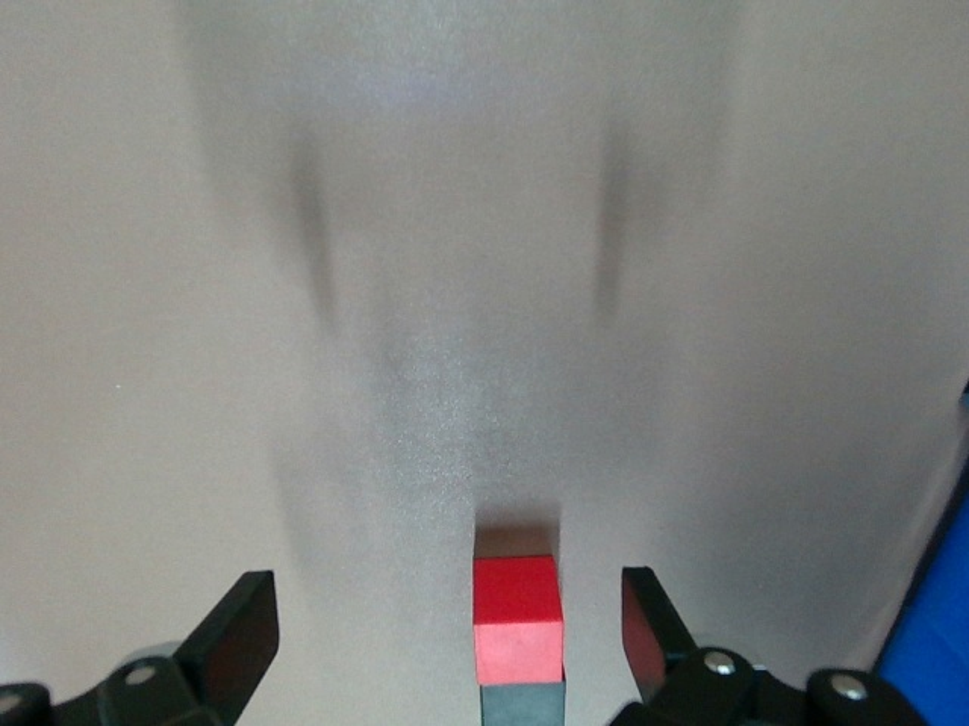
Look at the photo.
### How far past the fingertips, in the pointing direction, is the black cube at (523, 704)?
Close to 6.9 cm.

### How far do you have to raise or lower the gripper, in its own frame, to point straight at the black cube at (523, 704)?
Move the gripper 9.0 cm down.

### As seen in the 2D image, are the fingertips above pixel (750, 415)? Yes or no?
No.

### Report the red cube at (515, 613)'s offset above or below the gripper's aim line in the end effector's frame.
It's 4.3 cm down.

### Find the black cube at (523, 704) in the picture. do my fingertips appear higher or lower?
In the picture, the fingertips appear higher than the black cube at (523, 704).

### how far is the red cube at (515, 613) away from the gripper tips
roughly 7.4 cm

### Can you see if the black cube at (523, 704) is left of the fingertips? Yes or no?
No.

